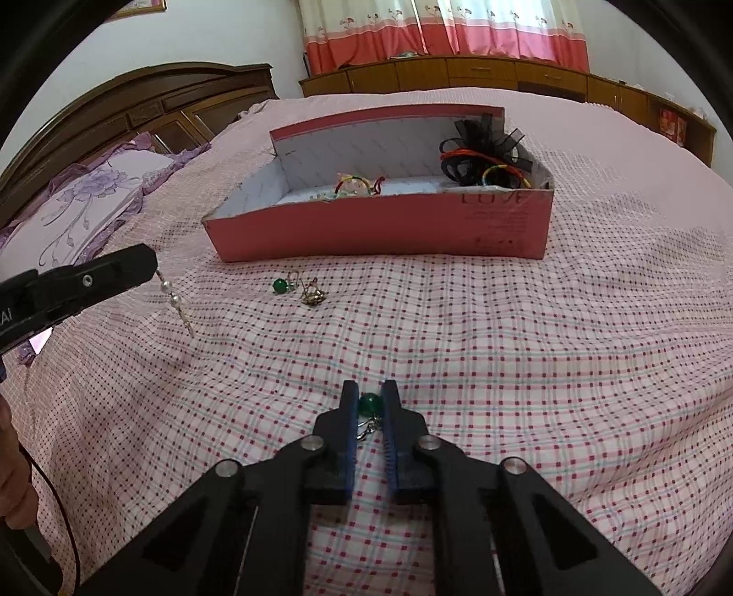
[request] Which object has the greater depth, the bedspread at 504,344 or the spot at pixel 489,497? Reply in plain English.
[reply] It's the bedspread at 504,344.
[request] Compare the spot at pixel 228,132 with the green bead earring at 370,404: which one is closer to the camera? Reply in plain English.
[reply] Should be the green bead earring at 370,404.
[request] Length of the straight line joining the green bead earring at 370,404 and the bedspread at 504,344 in m? Reply in plain English.
[reply] Close to 0.065 metres.
[request] Distance from the spot at pixel 489,497 to the spot at pixel 172,267 in m? Reply in plain English.
[reply] Somewhere around 0.318 metres.
[request] which is deeper the spot at pixel 323,449 or the spot at pixel 172,267
Reply in plain English.
[reply] The spot at pixel 172,267 is deeper.
[request] Which one is more distant from the lens: the spot at pixel 412,258 or the spot at pixel 170,212? Reply in plain English.
[reply] The more distant is the spot at pixel 170,212.
[request] How far is the spot at pixel 262,286 from where the picture was taken in m? Reply in plain English.
[reply] Close to 0.179 metres.
